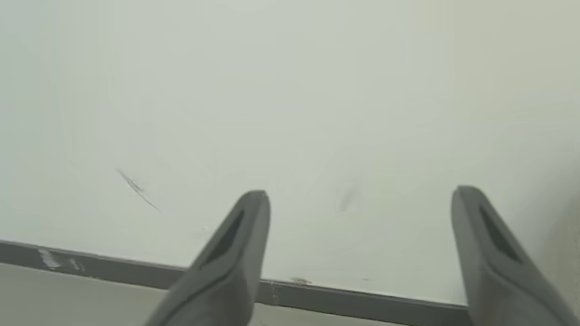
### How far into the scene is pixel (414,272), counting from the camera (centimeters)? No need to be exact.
Pixel (414,272) lies at roughly 51 cm from the camera.

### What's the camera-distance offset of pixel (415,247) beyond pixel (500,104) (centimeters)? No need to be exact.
The depth gap between pixel (500,104) and the farther pixel (415,247) is 12 cm.

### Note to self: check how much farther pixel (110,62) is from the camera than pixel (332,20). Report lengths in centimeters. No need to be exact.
Subtracting the depth of pixel (332,20) from that of pixel (110,62) gives 10 cm.

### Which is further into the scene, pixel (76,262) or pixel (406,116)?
Seen from the camera, of pixel (76,262) and pixel (406,116) the further one is pixel (76,262).

